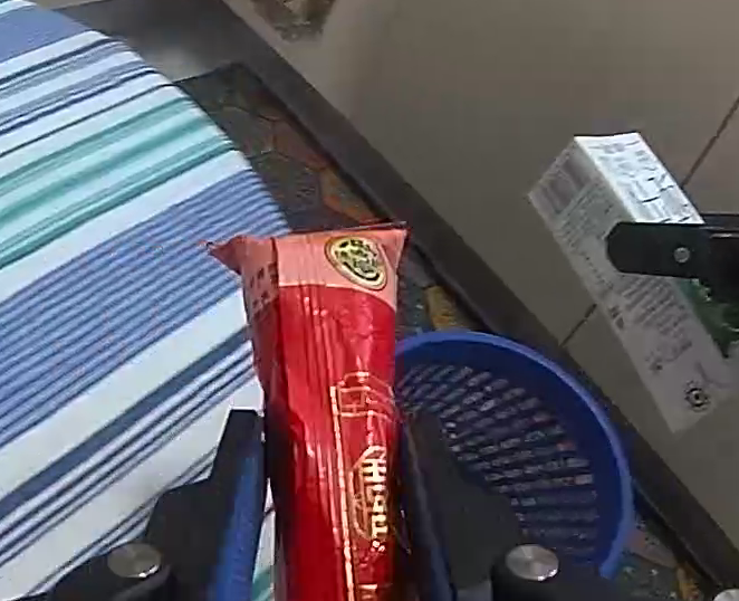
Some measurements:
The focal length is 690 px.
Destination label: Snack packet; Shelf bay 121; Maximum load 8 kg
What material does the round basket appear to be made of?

The basket appears to be made of plastic.

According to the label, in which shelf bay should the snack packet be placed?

Shelf bay 121

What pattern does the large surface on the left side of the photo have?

Blue, white and green stripes

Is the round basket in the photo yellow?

No, the round basket is blue.

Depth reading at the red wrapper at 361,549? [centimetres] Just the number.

10.1

